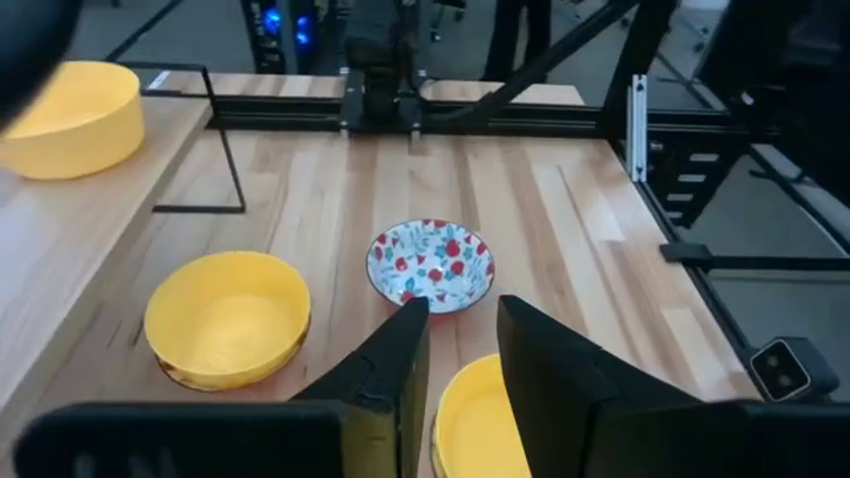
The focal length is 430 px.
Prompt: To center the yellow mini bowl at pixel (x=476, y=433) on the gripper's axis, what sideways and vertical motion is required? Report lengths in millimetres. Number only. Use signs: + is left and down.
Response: -25, 185

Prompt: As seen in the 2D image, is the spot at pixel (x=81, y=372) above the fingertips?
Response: no

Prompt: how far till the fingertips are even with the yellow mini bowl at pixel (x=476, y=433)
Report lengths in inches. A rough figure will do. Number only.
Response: 6

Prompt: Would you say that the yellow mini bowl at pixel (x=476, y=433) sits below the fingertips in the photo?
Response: yes

